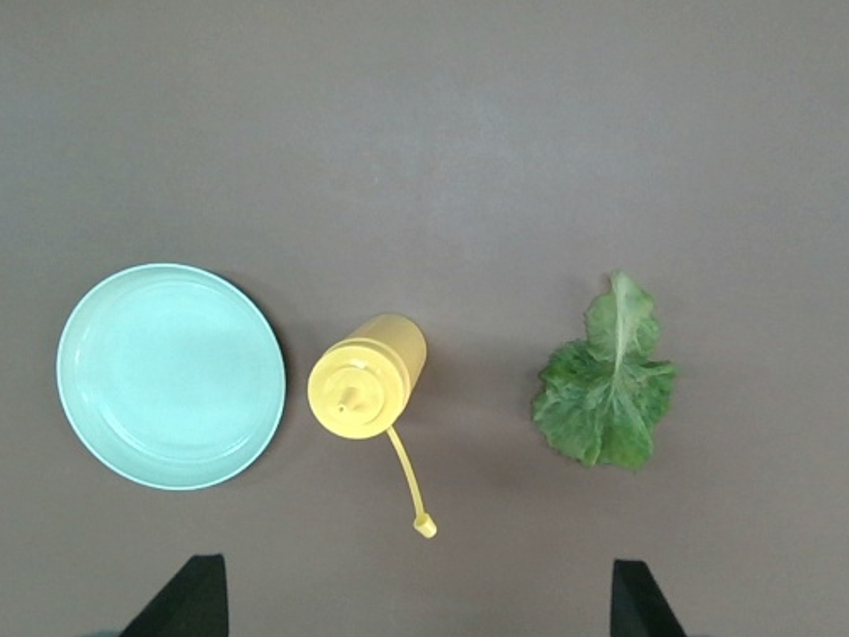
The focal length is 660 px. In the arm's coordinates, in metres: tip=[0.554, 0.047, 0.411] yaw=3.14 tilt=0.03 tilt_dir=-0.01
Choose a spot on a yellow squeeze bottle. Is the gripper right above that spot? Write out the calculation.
Yellow squeeze bottle: pixel (361, 384)
Spot straight below the gripper: (465, 351)
Offset right in the picture ≈ -0.060 m
Offset up in the picture ≈ 0.004 m
Picture right, in the arm's axes = (cos(yaw), sin(yaw)) = (cos(3.14), sin(3.14)) = (-1.000, 0.002)
Picture up, in the arm's axes = (-sin(yaw), cos(yaw)) = (-0.002, -1.000)
Move = offset right × picture right + offset up × picture up = -0.060 × (-1.000, 0.002) + 0.004 × (-0.002, -1.000) = (0.060, -0.004) m
New position = tip + move = (0.554, 0.047) + (0.060, -0.004) = (0.614, 0.043) m
Length of the move = √(0.060² + (-0.004)²) = 0.060 m
Lined up (within 0.02 m)? 0.060 ≥ 0.02, so no
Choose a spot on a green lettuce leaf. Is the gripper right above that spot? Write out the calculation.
Green lettuce leaf: pixel (606, 394)
Spot straight below the gripper: (465, 351)
Offset right in the picture ≈ 0.120 m
Offset up in the picture ≈ -0.037 m
Picture right, in the arm's axes = (cos(yaw), sin(yaw)) = (cos(3.14), sin(3.14)) = (-1.000, 0.002)
Picture up, in the arm's axes = (-sin(yaw), cos(yaw)) = (-0.002, -1.000)
Move = offset right × picture right + offset up × picture up = 0.120 × (-1.000, 0.002) + (-0.037) × (-0.002, -1.000) = (-0.120, 0.037) m
New position = tip + move = (0.554, 0.047) + (-0.120, 0.037) = (0.434, 0.084) m
Length of the move = √((-0.120)² + 0.037²) = 0.126 m
Lined up (within 0.02 m)? 0.126 ≥ 0.02, so no
